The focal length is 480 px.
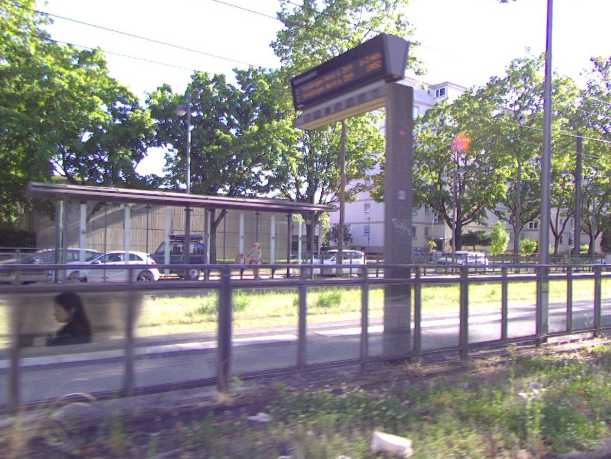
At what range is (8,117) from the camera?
75.2 ft

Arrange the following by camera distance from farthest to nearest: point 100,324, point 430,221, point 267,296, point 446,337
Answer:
point 430,221 → point 267,296 → point 100,324 → point 446,337

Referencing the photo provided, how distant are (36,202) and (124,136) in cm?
946

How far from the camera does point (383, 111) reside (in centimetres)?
492

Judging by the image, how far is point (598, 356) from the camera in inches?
224

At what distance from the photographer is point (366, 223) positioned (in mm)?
60892

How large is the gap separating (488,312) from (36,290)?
285 inches

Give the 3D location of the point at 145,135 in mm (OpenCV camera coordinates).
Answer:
(-8797, -4973, 25697)

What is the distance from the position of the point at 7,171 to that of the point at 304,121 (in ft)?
111

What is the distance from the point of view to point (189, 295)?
11.8 metres

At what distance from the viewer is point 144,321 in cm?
794

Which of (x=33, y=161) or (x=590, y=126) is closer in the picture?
(x=33, y=161)

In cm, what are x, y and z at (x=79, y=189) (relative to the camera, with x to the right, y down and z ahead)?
(-583, -101, 1188)

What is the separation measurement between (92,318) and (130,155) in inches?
852

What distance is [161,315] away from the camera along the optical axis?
27.1ft

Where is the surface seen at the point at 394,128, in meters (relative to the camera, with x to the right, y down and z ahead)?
(0.88, -0.96, 4.92)

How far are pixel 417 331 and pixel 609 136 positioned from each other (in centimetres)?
3370

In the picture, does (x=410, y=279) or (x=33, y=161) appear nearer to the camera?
(x=410, y=279)

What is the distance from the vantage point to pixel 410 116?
18.0ft

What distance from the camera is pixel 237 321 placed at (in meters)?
8.27

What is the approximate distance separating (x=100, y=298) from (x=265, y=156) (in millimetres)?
20231

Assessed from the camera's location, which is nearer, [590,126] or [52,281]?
[52,281]

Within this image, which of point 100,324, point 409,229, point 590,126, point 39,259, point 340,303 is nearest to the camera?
point 39,259
